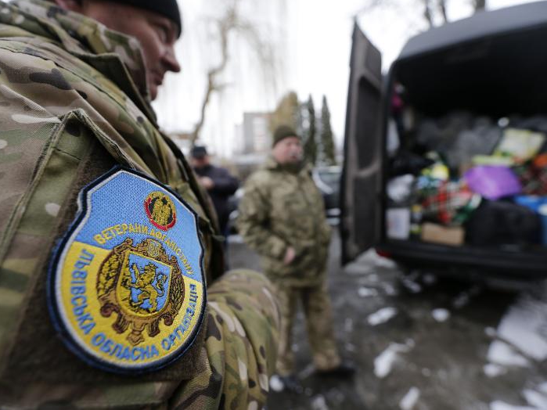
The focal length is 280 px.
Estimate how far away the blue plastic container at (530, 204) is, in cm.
262.1
